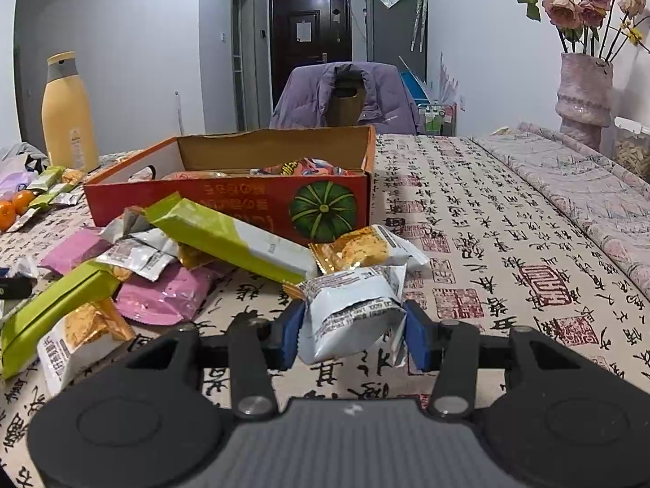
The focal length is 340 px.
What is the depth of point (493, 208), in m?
0.380
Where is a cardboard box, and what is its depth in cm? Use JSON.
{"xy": [285, 205], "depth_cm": 28.0}
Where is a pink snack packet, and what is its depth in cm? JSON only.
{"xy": [172, 300], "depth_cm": 20.3}
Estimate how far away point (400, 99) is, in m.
1.226
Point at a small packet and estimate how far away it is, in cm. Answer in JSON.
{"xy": [369, 245], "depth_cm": 24.5}
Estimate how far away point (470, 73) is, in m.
1.649
